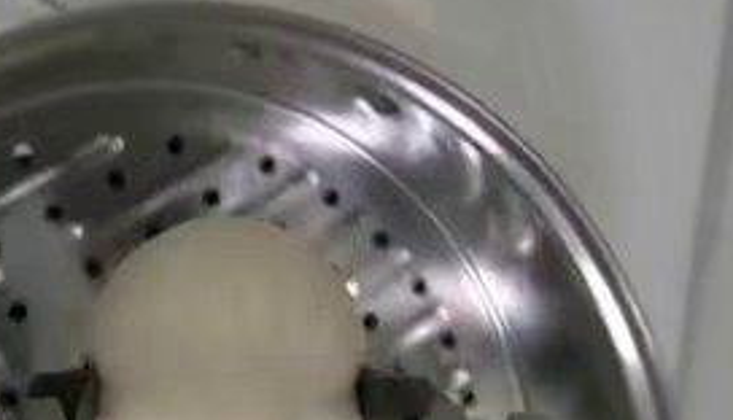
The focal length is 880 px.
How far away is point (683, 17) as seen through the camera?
1.961ft

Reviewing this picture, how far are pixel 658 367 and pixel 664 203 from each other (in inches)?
11.93

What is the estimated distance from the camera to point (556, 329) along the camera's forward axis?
31.2 centimetres

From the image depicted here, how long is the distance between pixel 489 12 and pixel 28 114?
0.323 m

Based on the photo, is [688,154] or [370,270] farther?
[688,154]

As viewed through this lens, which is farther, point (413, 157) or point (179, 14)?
point (413, 157)

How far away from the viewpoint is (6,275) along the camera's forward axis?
281 mm

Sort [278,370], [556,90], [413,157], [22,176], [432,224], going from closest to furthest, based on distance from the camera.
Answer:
[278,370]
[22,176]
[413,157]
[432,224]
[556,90]

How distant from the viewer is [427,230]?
34.4cm

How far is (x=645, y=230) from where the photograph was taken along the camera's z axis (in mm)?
568

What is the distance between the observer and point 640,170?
1.875 ft

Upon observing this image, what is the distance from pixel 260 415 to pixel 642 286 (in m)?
0.385

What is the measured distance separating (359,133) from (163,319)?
11.9 centimetres

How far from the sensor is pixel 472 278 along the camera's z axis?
1.124 feet

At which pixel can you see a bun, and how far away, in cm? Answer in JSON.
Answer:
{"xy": [227, 340], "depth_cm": 22.8}

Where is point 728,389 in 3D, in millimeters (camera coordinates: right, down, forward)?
(197, 99, 546)

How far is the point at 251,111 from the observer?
31.8cm

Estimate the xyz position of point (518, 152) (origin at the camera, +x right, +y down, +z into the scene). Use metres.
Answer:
(0.044, -0.018, 0.280)
